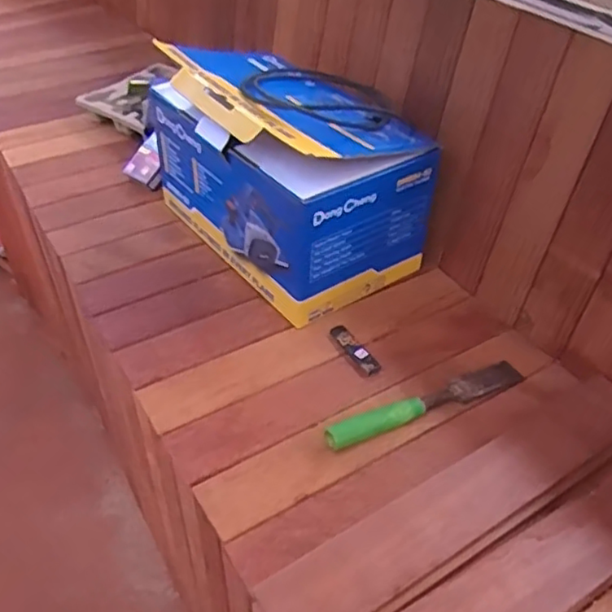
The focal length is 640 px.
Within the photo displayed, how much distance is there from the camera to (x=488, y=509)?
555mm

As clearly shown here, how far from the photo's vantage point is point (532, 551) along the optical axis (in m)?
0.53

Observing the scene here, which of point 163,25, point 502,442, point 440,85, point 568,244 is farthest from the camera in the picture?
point 163,25

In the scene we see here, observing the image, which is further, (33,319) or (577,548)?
(33,319)

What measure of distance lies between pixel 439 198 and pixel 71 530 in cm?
112.6

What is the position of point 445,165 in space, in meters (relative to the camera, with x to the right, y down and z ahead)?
(0.175, -0.176, 0.803)

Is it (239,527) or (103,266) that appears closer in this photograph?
(239,527)

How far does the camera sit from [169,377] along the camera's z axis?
688 mm

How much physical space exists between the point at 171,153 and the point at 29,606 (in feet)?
3.40

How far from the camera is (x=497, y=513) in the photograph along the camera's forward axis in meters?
0.55

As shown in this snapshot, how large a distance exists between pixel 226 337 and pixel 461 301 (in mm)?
293

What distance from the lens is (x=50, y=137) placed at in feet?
3.60

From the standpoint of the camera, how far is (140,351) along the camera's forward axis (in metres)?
0.71

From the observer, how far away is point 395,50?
0.83 metres

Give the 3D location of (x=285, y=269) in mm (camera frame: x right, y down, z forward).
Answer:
(-24, -41, 725)

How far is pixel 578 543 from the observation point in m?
0.53

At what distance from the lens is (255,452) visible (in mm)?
622

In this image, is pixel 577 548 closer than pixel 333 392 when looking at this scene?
Yes

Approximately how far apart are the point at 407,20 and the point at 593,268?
1.278 feet

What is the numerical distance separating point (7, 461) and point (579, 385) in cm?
139.6

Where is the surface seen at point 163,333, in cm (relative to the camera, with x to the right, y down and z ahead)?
(-16.6, 3.2, 74.5)

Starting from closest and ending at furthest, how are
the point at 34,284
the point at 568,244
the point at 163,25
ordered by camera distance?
the point at 568,244 → the point at 163,25 → the point at 34,284
